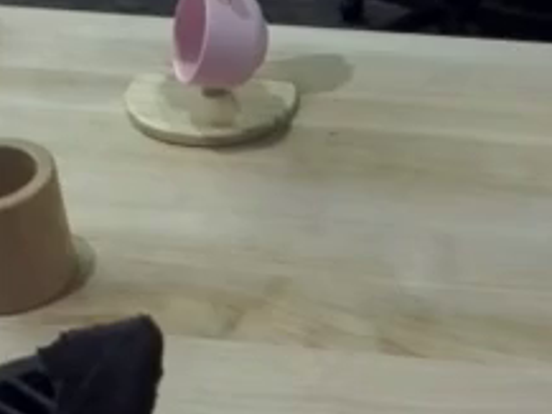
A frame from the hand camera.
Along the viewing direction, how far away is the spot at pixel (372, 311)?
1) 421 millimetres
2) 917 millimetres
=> 1
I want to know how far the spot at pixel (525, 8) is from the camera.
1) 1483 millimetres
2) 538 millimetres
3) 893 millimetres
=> 1
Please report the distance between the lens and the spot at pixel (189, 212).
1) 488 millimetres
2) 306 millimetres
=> 1
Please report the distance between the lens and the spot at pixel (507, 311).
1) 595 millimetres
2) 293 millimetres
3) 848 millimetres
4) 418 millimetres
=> 4
